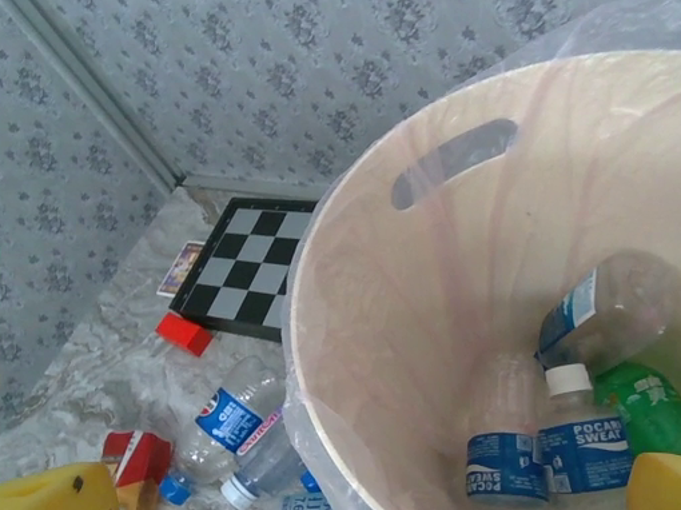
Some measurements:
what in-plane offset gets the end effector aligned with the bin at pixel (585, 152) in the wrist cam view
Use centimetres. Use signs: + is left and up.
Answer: (-13, 1)
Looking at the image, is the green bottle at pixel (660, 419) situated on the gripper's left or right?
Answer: right
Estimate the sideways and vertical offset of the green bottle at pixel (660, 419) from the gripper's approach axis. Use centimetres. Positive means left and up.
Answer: (-21, -18)
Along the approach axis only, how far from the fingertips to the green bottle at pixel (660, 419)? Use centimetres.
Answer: 23
